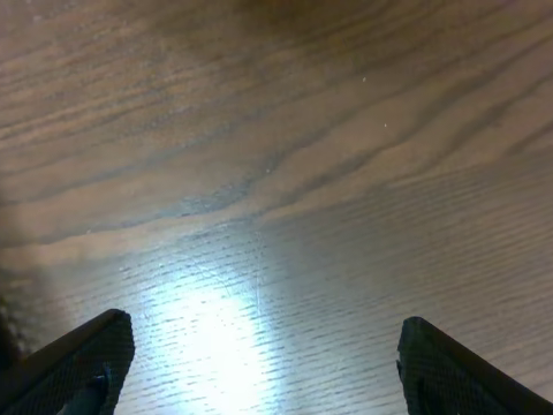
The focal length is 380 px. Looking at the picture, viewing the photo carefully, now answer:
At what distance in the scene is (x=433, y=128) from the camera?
0.206m

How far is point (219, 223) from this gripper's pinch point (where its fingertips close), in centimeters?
12.4

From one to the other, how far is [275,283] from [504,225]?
0.137 meters

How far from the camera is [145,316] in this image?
224 mm

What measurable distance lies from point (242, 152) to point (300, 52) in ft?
0.197

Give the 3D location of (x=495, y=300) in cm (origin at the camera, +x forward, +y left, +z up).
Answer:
(23.1, -13.3, -5.6)

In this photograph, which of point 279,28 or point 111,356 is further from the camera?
point 279,28

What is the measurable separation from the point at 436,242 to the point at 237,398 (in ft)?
0.516

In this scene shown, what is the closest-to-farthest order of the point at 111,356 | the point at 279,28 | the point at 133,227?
the point at 111,356, the point at 279,28, the point at 133,227

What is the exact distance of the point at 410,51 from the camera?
19.6 cm

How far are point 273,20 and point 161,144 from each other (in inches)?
3.44

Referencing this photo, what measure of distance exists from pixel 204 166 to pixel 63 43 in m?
0.096

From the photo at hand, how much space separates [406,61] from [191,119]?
117mm

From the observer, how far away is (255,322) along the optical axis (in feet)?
0.748

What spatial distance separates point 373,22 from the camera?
192 mm

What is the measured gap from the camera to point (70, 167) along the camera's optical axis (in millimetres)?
203

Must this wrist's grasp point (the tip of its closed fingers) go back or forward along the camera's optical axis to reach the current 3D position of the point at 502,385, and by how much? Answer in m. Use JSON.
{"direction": "back", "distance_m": 0.033}

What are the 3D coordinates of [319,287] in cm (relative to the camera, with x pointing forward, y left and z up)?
(22.5, -2.6, -4.8)

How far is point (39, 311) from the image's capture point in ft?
0.725

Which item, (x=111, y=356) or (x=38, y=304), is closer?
(x=111, y=356)

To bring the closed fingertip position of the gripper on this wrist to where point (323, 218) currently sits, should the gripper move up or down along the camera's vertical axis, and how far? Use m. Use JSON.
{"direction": "up", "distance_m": 0.028}

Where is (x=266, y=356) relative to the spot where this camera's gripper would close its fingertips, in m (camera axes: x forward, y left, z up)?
(0.139, 0.003, -0.059)

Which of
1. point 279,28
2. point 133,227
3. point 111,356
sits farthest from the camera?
point 133,227

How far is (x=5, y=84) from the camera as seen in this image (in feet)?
0.627

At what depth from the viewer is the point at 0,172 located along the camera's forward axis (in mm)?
201

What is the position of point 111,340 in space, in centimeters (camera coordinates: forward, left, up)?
(8.4, 3.8, -3.1)

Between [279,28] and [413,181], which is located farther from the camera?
[413,181]
